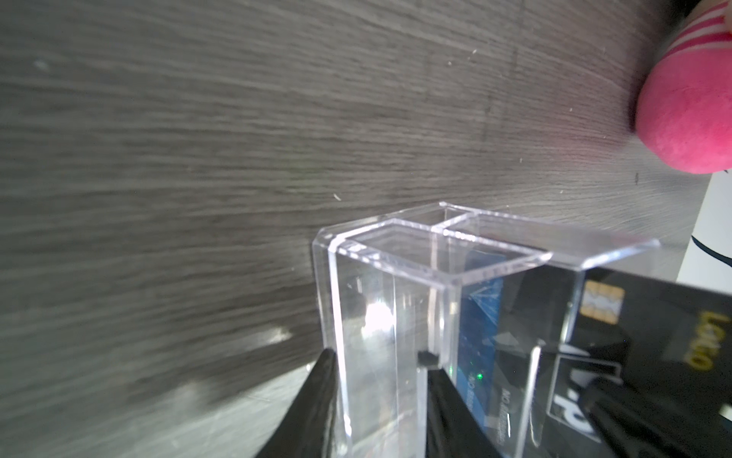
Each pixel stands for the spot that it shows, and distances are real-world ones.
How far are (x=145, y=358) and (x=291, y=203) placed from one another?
0.06 meters

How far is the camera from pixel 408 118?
95 mm

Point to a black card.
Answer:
(653, 317)

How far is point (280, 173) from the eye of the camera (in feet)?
0.26

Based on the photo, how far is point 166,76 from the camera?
0.06 m

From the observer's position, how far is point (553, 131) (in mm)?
145

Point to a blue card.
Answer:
(481, 313)

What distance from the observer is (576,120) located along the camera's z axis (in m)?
0.15

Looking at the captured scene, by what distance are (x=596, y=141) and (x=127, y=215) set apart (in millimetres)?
245

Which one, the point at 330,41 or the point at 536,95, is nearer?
the point at 330,41

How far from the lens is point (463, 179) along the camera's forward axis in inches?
4.60

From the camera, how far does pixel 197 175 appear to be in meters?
0.07

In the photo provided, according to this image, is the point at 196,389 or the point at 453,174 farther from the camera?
the point at 453,174

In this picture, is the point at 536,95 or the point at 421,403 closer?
the point at 421,403

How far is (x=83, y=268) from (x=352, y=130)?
0.08 meters

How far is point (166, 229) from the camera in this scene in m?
0.07

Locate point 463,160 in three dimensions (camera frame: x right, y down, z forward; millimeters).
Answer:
(41, -25, 114)

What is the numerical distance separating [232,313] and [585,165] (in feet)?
0.72

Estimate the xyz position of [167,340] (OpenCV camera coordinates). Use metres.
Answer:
(-0.059, 0.032, 0.074)
